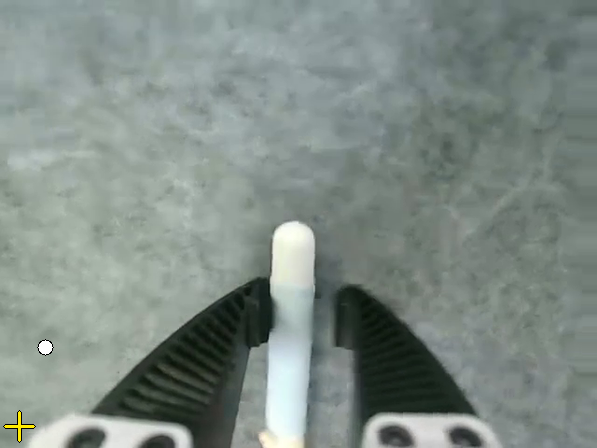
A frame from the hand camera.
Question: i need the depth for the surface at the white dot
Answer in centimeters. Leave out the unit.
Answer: 12.3

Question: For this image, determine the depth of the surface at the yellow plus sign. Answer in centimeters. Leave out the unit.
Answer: 13.1

